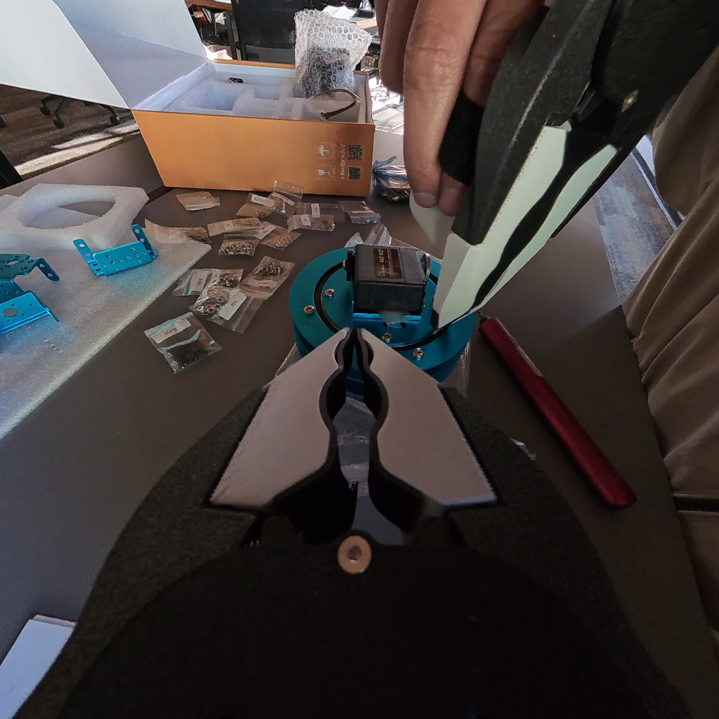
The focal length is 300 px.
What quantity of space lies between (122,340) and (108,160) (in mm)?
399

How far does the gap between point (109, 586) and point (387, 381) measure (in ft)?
0.254

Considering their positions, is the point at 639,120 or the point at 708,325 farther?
the point at 708,325

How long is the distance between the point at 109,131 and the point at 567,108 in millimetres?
3620

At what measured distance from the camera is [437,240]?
5.95 inches

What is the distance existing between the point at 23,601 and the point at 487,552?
0.230m

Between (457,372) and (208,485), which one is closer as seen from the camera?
(208,485)

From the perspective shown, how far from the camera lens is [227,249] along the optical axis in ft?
1.104

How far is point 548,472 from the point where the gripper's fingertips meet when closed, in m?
0.171

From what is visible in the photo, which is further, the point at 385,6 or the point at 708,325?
the point at 708,325

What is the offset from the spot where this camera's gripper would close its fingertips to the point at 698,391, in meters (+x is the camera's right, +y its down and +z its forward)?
(0.242, 0.038, 0.063)

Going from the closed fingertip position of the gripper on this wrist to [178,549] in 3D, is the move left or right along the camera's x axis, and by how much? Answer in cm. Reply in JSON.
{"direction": "left", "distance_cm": 3.4}

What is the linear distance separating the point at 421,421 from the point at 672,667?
0.211 m

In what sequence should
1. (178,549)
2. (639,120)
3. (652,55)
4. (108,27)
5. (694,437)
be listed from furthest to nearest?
(108,27) → (694,437) → (639,120) → (652,55) → (178,549)

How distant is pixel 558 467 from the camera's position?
0.213 meters

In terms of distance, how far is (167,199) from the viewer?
398mm

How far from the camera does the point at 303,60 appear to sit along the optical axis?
1.672 ft

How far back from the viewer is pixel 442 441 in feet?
0.255

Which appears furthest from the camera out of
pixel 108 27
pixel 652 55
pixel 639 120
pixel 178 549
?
pixel 108 27

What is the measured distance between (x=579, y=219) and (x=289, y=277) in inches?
17.10

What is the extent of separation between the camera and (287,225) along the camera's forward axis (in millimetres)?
380

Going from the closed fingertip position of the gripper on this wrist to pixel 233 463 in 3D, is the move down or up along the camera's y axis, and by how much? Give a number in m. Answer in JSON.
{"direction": "down", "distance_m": 0.039}

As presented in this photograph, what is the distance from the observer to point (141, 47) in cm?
50.6

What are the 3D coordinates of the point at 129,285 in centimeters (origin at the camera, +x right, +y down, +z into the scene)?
(-22.0, -7.1, 28.8)

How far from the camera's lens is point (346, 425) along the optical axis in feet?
0.722

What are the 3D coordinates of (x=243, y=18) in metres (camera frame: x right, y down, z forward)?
(-0.633, -1.870, 1.653)

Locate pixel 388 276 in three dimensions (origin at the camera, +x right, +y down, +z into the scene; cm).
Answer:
(1.6, -4.6, 16.9)
